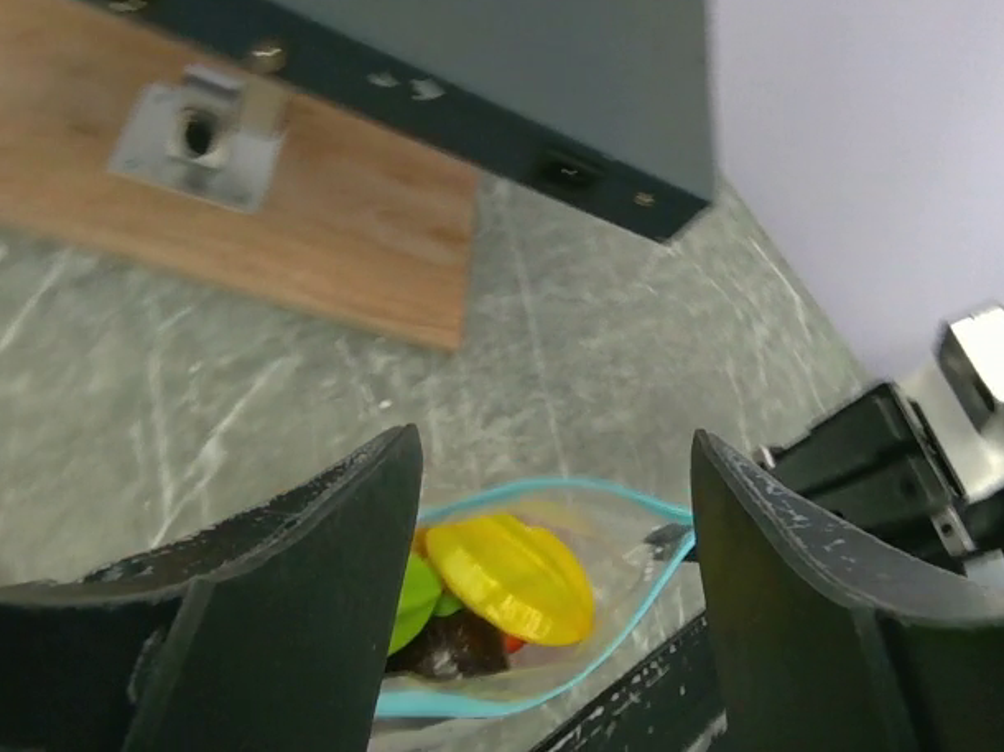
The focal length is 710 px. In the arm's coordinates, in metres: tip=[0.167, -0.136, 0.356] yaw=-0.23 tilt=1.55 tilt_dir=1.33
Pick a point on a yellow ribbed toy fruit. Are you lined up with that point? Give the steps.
Yellow ribbed toy fruit: at (506, 563)
Going straight down, the gripper lands at: (275, 727)
Gap right in the image ≈ 0.068 m
Gap up in the image ≈ 0.054 m
Image right, in the arm's axes = (cos(yaw), sin(yaw)) = (cos(-0.23), sin(-0.23)) = (0.974, -0.228)
Image up, in the arm's axes = (-sin(yaw), cos(yaw)) = (0.228, 0.974)
Move = gap right · image right + gap up · image up = 0.068 · (0.974, -0.228) + 0.054 · (0.228, 0.974) = (0.079, 0.037) m
New position = tip + move = (0.167, -0.136) + (0.079, 0.037) = (0.246, -0.099) m
Length of the move = √(0.079² + 0.037²) = 0.087 m
Lined up (within 0.02 m)? 0.087 ≥ 0.02, so no
